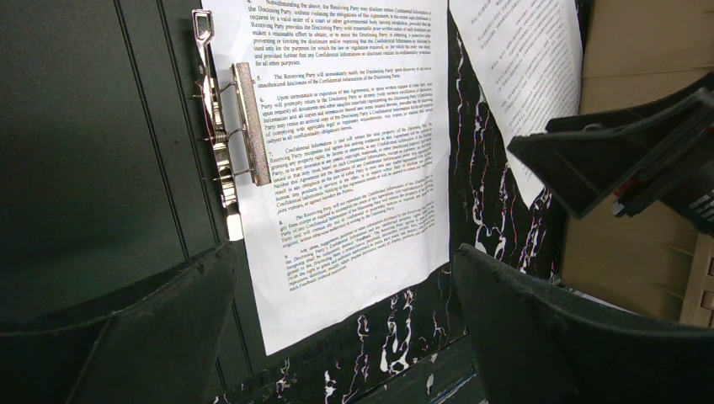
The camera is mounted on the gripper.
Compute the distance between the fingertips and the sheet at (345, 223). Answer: ~13.9 cm
